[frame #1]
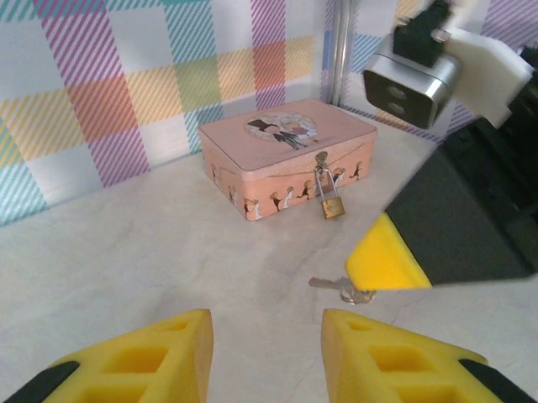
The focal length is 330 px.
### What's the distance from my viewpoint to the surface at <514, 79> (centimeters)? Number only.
13.5

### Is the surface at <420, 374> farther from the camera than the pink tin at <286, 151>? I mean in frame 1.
Nope.

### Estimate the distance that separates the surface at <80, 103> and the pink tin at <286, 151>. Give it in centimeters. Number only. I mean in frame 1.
32.0

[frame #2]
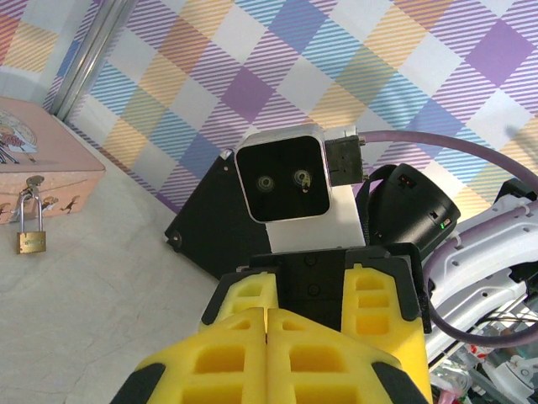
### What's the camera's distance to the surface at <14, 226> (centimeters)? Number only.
42.4

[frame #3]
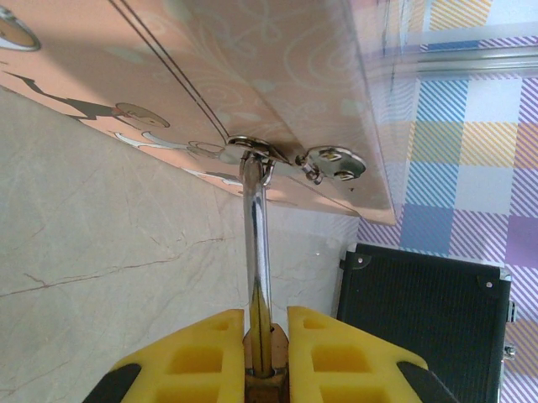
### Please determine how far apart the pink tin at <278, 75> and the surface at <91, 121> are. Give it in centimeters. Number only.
6.8

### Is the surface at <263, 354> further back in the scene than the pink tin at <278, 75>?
Yep.

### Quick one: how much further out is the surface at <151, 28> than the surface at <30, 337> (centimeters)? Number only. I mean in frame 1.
17.7

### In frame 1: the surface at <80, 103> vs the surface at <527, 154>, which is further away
surface at <80, 103>

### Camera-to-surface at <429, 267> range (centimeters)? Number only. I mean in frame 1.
12.8

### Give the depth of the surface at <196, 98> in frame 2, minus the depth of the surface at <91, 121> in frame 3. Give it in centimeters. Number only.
64.5

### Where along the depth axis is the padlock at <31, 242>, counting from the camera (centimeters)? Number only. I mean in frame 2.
40.0

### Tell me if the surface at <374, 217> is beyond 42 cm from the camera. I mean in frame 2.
Nope.

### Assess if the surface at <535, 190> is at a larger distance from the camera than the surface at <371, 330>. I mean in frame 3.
Yep.

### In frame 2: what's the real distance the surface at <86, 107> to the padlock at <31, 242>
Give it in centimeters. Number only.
48.9

